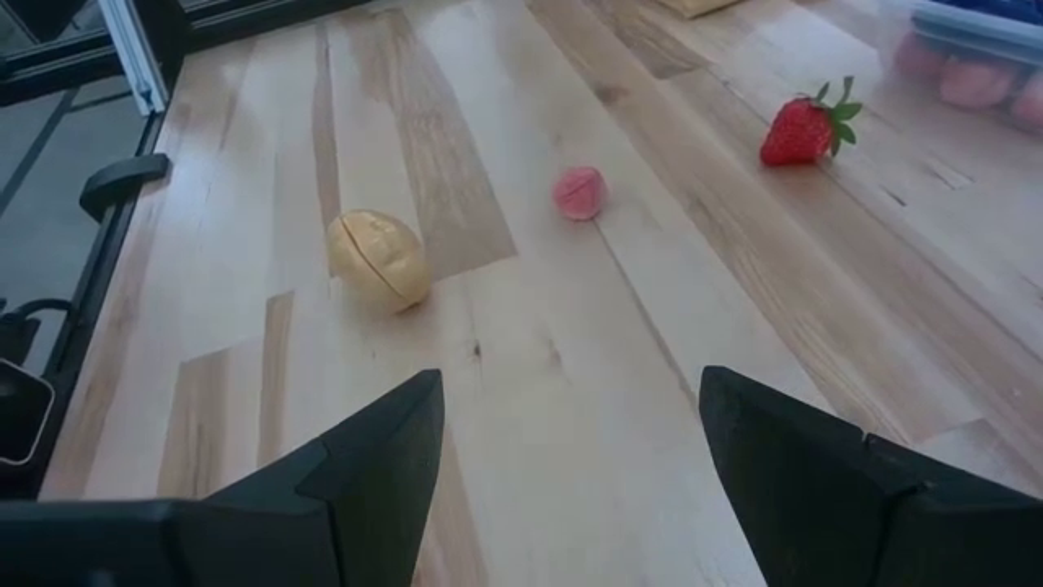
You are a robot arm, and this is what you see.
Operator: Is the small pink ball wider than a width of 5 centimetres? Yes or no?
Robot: no
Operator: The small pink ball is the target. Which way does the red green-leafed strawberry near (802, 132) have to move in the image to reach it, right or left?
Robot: left
